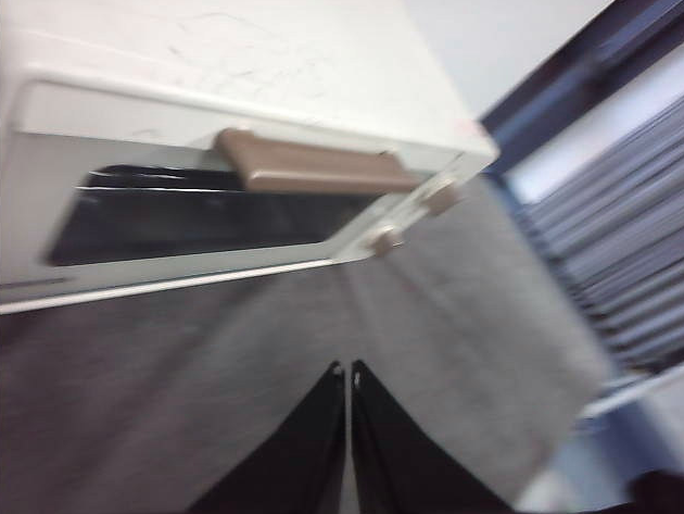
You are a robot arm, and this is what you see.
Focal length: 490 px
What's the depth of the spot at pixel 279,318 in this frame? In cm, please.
44.0 centimeters
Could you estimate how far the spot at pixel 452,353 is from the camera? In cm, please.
58.9 centimeters
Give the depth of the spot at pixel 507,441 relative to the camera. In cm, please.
56.2 centimeters
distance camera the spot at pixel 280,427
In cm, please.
8.9 centimeters
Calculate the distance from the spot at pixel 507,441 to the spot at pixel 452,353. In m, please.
0.114 meters
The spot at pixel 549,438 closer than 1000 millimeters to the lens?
yep
